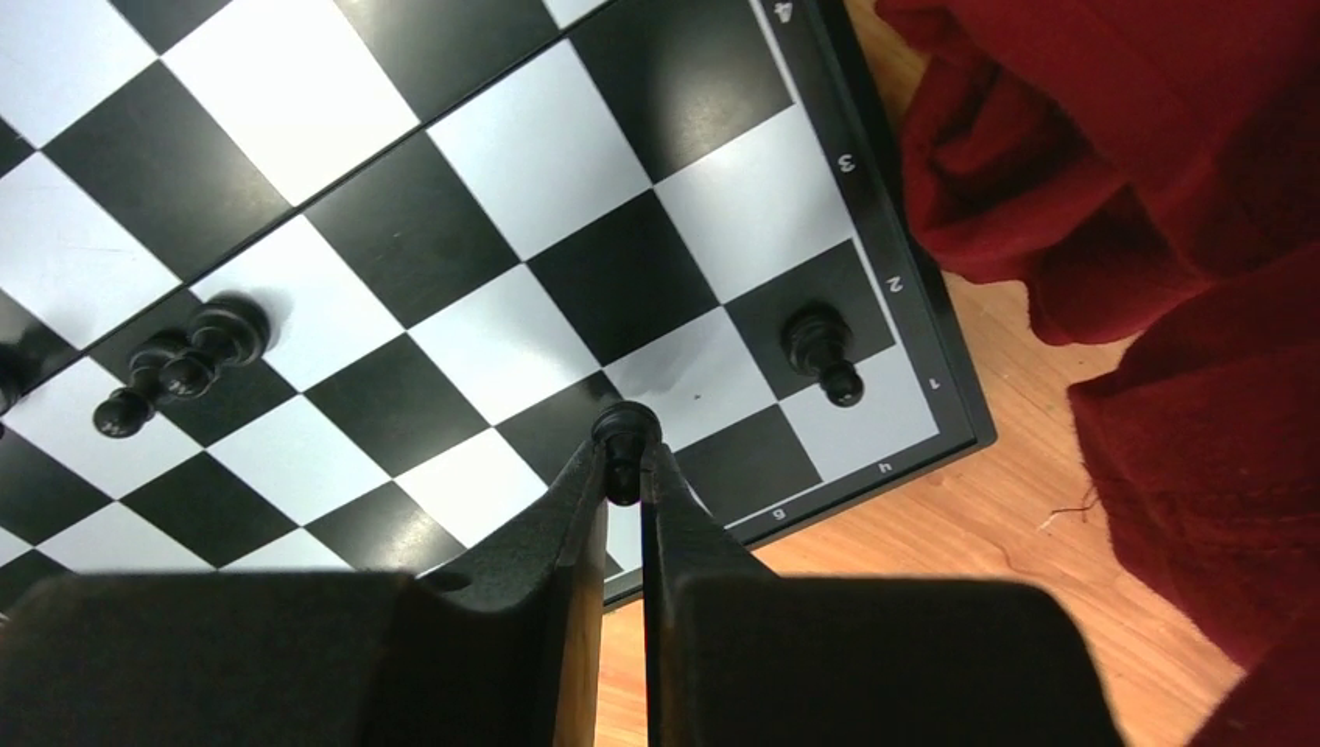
Need the closer of the board at (530, 198) and the red garment at (1112, 128) to the camera.
A) the board B) the red garment
B
how wide the black pawn at (817, 333) is in cm?
1.3 cm
Camera-to-black pawn at (817, 333) range?
A) 15.0 cm B) 47.6 cm C) 26.8 cm
A
